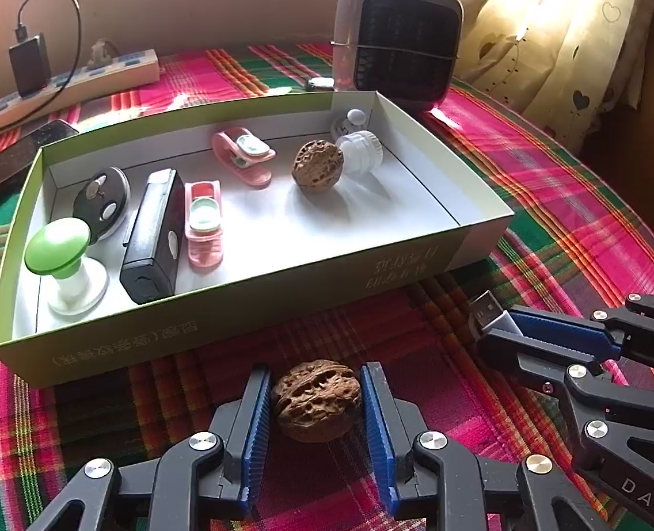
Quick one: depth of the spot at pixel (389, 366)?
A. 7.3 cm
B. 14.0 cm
B
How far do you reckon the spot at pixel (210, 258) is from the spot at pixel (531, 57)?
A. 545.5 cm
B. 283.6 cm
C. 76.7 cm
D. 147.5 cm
C
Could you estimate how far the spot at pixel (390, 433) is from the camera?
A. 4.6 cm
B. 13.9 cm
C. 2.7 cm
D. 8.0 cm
D
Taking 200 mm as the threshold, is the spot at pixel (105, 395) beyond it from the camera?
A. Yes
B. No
B
